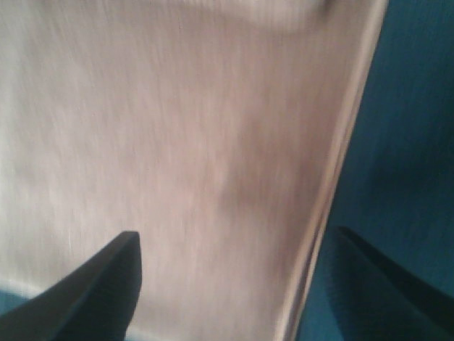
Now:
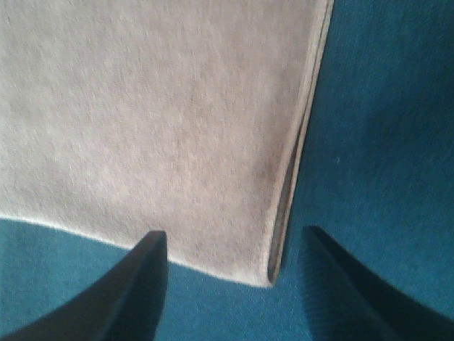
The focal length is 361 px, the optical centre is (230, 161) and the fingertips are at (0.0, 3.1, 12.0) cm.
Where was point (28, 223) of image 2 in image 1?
[18, 290]
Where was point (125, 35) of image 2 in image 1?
[141, 109]
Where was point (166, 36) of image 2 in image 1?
[184, 114]
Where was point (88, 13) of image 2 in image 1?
[106, 84]
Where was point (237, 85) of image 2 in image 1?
[254, 172]
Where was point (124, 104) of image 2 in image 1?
[132, 176]
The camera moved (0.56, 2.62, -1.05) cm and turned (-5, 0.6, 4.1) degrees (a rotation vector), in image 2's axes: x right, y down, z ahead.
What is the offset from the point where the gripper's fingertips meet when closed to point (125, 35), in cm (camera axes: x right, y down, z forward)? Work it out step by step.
Match in image 1: (141, 109)
Lens distortion: small
Corrected for the turn = (141, 109) rotated by (5, -0.6, -4.1) degrees = (131, 83)
Disparity in y = 83 − 35 = 48 px
Pixels from centre = 83 − 161 = -78 px
Depth = (focal length × move down − pixels from centre × move ahead) ÷ disparity = (361 × 2.62 − (-78) × (-1.05)) ÷ 48 = (945.82 − 81.9) ÷ 48 = 863.92 ÷ 48 = 18.0 cm
Right of the camera = (x − centre x) × depth ÷ focal length = (125 − 230) × 18.0 ÷ 361 = -5.2 cm
Down from the camera = (y − centre y) × depth ÷ focal length = (35 − 161) × 18.0 ÷ 361 = -6.3 cm
Offset = (right, down, depth) − fingertips = (-5.2, -6.3, 18.0) − (0.0, 3.1, 12.0) = (-5.2, -9.4, 6.0) cm
Between the fingers? no
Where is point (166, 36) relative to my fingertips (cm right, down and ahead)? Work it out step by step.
Match in image 1: (184, 114)
Lens distortion: small
Corrected for the turn = (184, 114) rotated by (5, -0.6, -4.1) degrees = (175, 85)
Disparity in y = 85 − 36 = 49 px
Pixels from centre = 85 − 161 = -76 px
Depth = (focal length × move down − pixels from centre × move ahead) ÷ disparity = (361 × 2.62 − (-76) × (-1.05)) ÷ 49 = (945.82 − 79.8) ÷ 49 = 866.02 ÷ 49 = 17.7 cm
Right of the camera = (x − centre x) × depth ÷ focal length = (166 − 230) × 17.7 ÷ 361 = -3.1 cm
Down from the camera = (y − centre y) × depth ÷ focal length = (36 − 161) × 17.7 ÷ 361 = -6.1 cm
Offset = (right, down, depth) − fingertips = (-3.1, -6.1, 17.7) − (0.0, 3.1, 12.0) = (-3.1, -9.2, 5.7) cm
Between the fingers? no
